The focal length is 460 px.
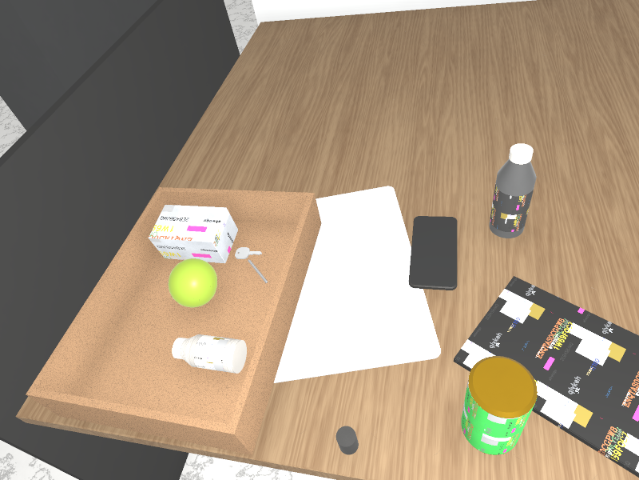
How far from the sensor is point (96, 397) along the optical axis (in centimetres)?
66.4

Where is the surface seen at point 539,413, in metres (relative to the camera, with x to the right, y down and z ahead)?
(0.264, 0.208, 0.551)

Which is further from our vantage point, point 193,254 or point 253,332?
point 193,254

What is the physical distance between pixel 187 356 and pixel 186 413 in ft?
0.25

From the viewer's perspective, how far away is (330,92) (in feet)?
3.67

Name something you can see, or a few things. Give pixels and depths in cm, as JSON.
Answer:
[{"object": "bottle", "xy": [513, 193], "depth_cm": 66.8}, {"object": "box", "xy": [194, 233], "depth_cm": 76.6}, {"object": "cap", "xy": [347, 440], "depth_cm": 54.3}]

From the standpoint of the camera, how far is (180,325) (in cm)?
72.4

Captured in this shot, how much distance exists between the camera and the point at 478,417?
0.48 metres

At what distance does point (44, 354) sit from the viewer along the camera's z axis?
2.797 feet

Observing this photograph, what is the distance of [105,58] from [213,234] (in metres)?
0.52

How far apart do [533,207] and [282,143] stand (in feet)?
1.73

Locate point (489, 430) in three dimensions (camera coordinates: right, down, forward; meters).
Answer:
(0.178, 0.199, 0.480)

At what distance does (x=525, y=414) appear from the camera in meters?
0.45

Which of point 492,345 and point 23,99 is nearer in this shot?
point 492,345

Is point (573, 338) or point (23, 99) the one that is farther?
point (23, 99)

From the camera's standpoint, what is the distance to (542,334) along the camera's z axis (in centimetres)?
61.3

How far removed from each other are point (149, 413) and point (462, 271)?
482 mm

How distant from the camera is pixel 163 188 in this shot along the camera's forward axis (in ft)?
2.78
